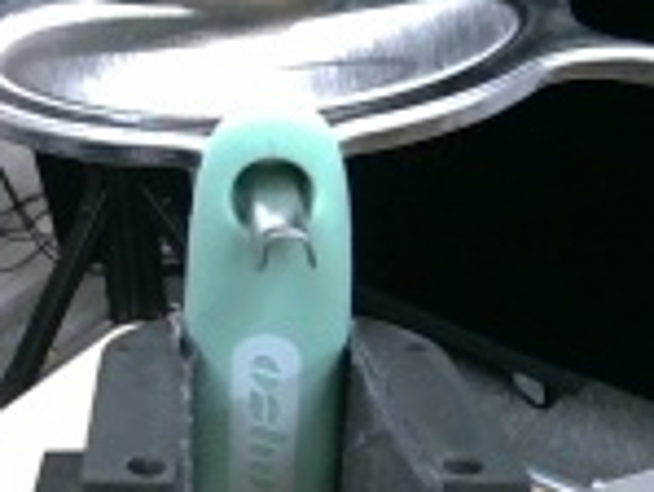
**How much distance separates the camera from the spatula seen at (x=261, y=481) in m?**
0.10 m.

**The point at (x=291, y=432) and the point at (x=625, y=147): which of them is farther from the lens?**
The point at (x=625, y=147).

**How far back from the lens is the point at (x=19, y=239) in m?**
2.08 m.

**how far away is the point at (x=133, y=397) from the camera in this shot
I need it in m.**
0.09 m.

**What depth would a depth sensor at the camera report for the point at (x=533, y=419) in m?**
1.64 m.

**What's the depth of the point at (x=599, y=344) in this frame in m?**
1.57 m.

